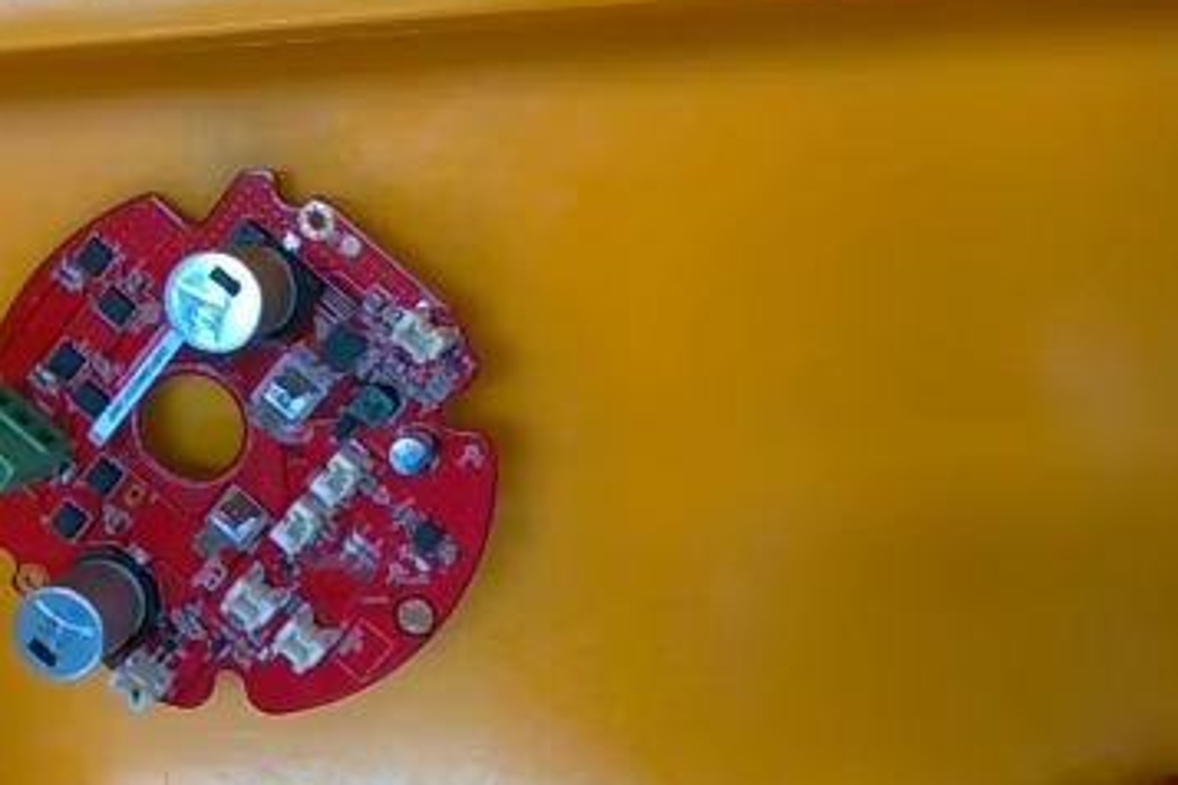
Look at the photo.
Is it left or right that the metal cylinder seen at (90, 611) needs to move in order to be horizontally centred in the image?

right

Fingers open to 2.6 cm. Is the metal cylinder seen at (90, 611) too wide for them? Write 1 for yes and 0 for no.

0

